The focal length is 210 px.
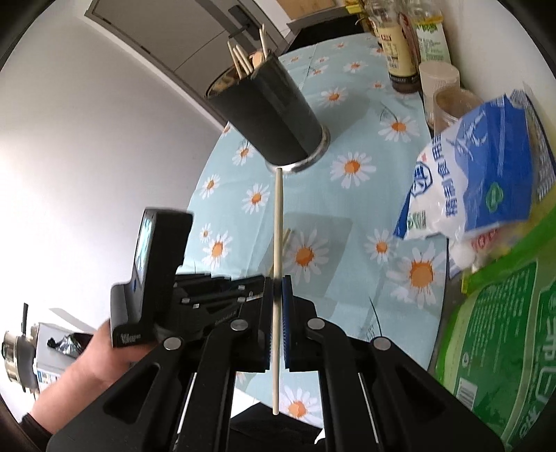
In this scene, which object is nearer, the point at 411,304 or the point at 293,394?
the point at 411,304

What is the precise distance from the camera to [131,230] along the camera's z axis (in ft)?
3.969

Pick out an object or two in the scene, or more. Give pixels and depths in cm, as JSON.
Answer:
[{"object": "cup", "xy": [267, 115], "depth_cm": 22.9}]

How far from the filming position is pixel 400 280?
182 millimetres

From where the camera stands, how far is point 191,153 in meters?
1.563

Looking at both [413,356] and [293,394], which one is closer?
[413,356]

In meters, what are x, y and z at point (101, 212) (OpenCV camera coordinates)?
(-1.108, -0.114, 1.019)

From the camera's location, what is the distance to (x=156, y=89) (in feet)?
3.867

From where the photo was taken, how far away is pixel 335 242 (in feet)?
0.778

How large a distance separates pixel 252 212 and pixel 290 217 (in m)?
0.071

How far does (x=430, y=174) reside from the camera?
0.545 feet

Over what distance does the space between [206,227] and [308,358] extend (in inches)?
13.64

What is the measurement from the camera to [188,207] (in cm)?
44.5

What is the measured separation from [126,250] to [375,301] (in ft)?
4.892

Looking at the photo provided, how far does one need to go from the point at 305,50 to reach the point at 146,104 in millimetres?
1273

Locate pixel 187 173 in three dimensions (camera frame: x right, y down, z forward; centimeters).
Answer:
(-70.2, -45.4, 155.3)

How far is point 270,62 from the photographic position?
187 mm

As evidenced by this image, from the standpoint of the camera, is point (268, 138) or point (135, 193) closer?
point (268, 138)
